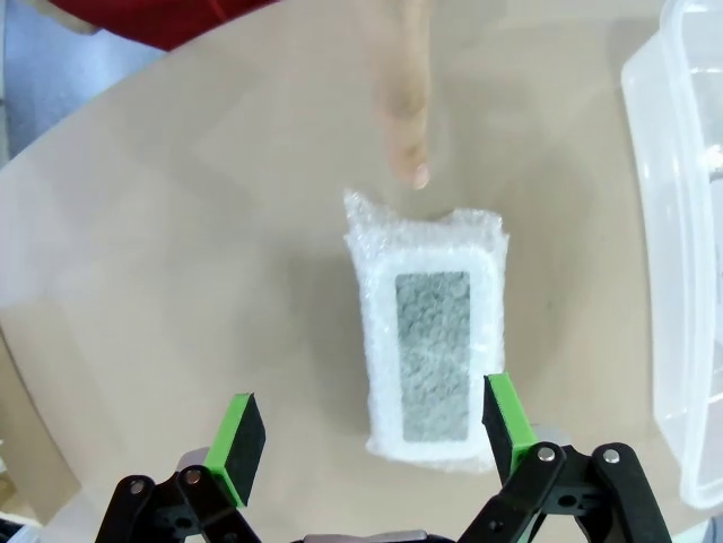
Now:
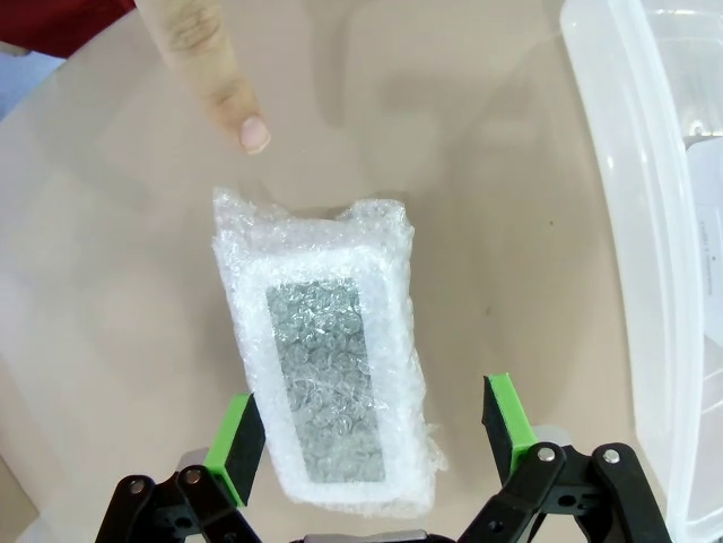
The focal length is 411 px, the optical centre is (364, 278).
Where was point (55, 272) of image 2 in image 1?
[152, 252]
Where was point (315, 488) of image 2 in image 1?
[410, 446]
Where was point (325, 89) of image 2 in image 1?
[434, 114]
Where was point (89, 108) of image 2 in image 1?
[201, 101]
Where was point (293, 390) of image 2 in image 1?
[408, 360]
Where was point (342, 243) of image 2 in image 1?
[461, 245]
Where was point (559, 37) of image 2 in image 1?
[618, 87]
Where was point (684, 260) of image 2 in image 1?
[704, 273]
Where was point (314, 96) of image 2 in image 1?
[424, 118]
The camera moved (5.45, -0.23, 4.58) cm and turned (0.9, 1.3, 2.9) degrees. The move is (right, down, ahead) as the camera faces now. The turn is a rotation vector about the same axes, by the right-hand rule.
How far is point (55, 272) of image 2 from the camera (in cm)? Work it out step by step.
In image 1: (152, 252)
Lens distortion: too large to triangulate
Depth by eye ≈ 24.2 cm
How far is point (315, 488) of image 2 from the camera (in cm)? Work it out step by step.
In image 1: (410, 446)
Lens distortion: too large to triangulate
Depth by eye ≈ 19.8 cm
